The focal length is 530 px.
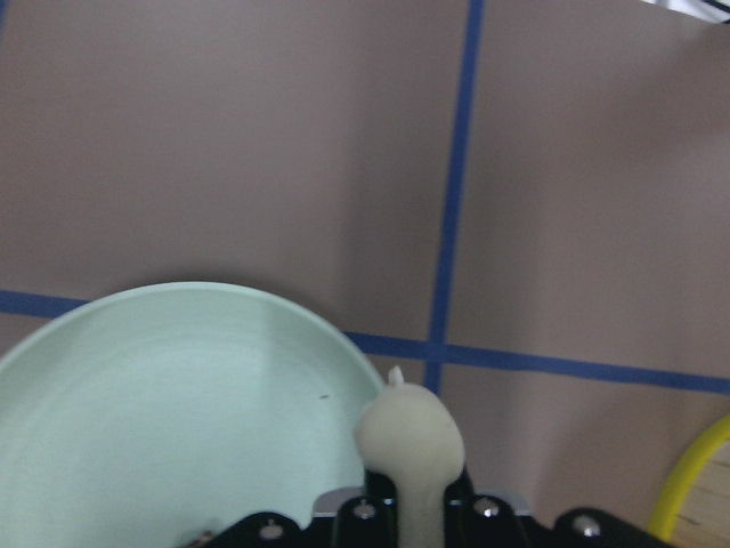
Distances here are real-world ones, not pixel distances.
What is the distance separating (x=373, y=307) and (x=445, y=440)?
0.516ft

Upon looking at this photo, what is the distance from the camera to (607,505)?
321 mm

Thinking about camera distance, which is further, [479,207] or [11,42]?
[479,207]

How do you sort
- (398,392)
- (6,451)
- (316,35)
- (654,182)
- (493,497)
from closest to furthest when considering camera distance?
(493,497) < (398,392) < (6,451) < (316,35) < (654,182)

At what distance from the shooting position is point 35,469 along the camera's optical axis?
22.3 centimetres

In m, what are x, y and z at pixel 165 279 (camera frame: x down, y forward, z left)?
(0.003, 0.251, 0.097)

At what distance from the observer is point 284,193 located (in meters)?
0.275

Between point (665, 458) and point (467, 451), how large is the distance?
0.144 m

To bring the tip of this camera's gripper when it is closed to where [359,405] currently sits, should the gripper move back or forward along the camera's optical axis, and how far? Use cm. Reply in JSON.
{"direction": "forward", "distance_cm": 10.1}

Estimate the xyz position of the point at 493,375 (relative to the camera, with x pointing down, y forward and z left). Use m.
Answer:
(0.060, 0.311, -0.073)

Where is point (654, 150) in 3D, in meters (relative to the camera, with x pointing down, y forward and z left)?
(-0.087, 0.371, -0.200)

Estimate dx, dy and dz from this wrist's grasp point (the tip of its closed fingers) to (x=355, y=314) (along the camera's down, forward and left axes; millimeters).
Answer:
(-36, 124, 20)

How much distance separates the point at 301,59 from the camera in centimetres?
28.4

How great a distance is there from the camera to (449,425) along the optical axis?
0.455 ft

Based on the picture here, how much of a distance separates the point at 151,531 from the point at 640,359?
30.6 centimetres

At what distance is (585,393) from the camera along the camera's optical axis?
0.329m

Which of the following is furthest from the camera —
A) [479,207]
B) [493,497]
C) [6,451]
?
[479,207]

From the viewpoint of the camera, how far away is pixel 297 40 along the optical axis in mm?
284

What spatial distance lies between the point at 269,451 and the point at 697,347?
0.995ft

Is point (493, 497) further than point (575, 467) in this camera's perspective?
No

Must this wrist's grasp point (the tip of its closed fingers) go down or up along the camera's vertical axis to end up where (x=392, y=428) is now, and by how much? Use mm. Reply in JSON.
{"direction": "up", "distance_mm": 19}

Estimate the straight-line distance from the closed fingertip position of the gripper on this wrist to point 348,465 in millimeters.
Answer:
109

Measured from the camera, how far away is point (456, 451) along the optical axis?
0.444 ft

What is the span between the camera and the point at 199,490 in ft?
0.801

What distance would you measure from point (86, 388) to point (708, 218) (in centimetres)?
41.5

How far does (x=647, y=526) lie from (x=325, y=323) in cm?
24.9
